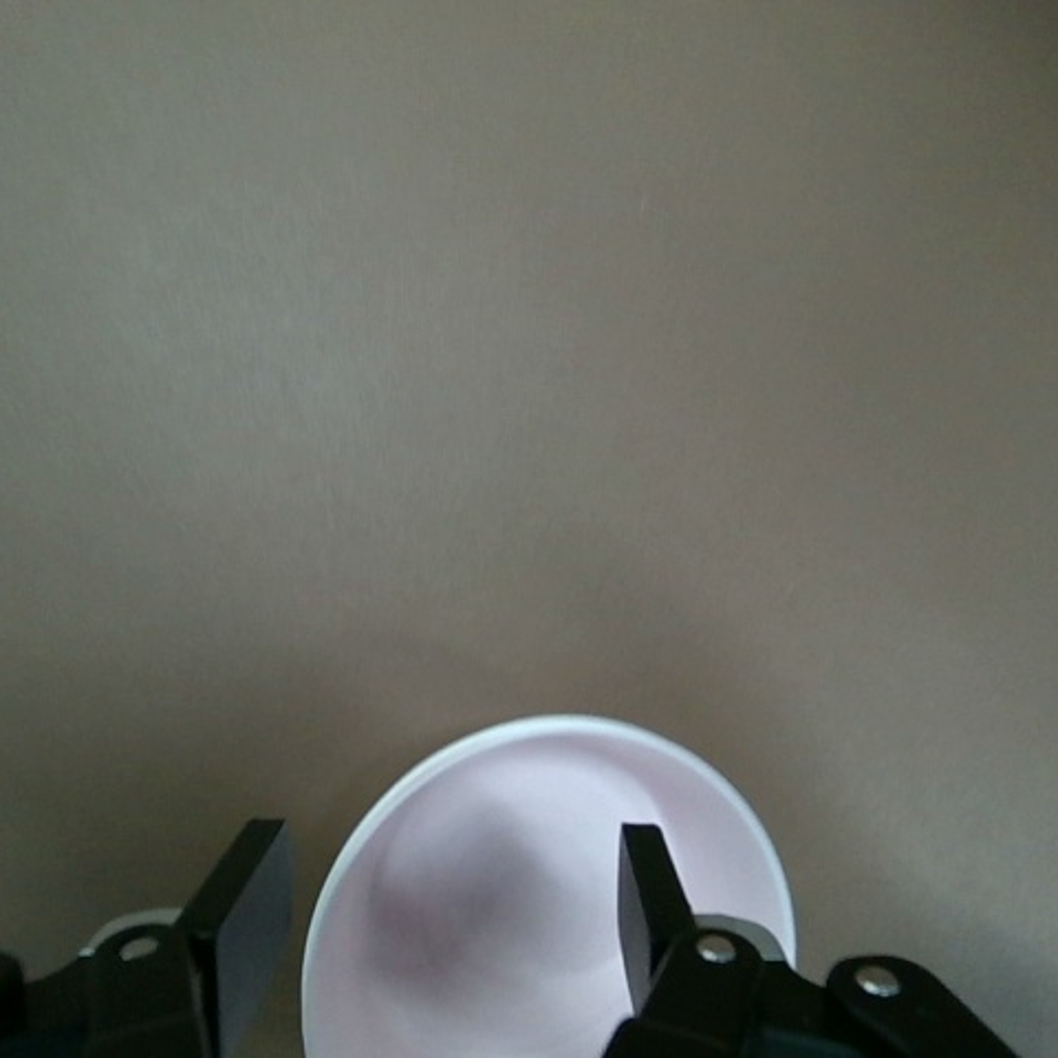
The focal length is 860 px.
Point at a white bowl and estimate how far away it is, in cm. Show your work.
Pixel: (463, 926)
Opposite edges: (325, 887), (785, 887)
Apparent size = 785 - 325 = 460 px
Physical size ≈ 11.9 cm
Distance = focal length * physical size / apparent size = 860 * 11.9 / 460 = 22.2 cm
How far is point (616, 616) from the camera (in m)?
0.25
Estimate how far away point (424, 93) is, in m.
0.24
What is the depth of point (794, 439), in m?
0.26
